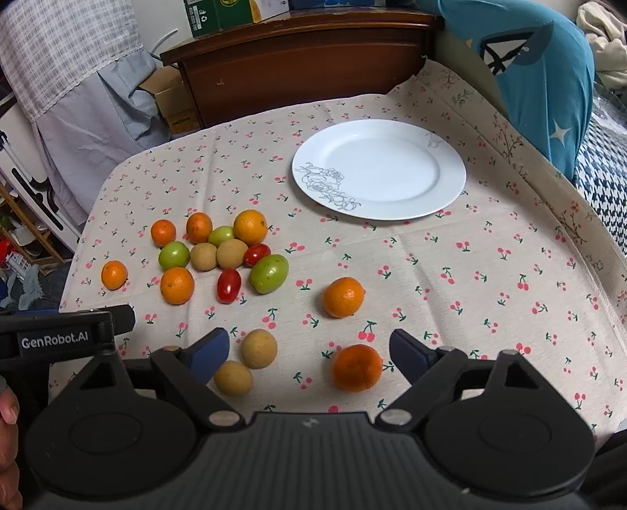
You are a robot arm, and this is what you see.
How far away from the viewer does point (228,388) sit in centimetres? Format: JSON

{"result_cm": 18.3}

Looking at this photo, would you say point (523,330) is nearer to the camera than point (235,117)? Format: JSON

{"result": true}

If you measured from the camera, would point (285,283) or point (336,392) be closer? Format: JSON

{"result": "point (336,392)"}

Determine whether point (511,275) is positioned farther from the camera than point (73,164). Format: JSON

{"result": false}

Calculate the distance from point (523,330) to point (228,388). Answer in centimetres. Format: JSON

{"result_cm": 23.2}

